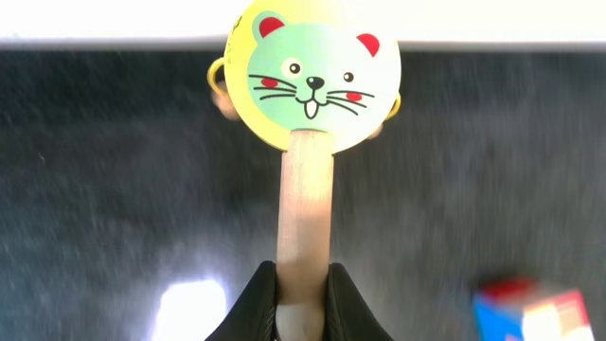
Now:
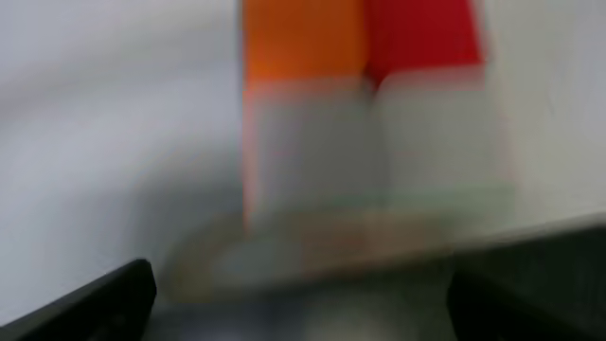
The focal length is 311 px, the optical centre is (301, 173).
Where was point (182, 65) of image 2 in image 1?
out of view
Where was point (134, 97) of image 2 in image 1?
out of view
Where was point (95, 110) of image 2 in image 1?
out of view
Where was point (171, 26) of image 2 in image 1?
out of view
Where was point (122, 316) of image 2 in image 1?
on the gripper
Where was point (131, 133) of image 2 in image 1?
out of view
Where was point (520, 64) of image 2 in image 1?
out of view
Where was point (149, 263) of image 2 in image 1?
on the gripper
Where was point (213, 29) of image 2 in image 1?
out of view
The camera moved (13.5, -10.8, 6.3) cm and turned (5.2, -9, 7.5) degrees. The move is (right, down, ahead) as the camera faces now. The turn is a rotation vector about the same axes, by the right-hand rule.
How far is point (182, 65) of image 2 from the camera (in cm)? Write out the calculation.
Match in image 1: out of view, so can't triangulate
Depth by eye ≈ 12.2 cm
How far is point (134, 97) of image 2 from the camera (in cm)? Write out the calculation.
Match in image 1: out of view, so can't triangulate
Depth by eye ≈ 11.9 cm
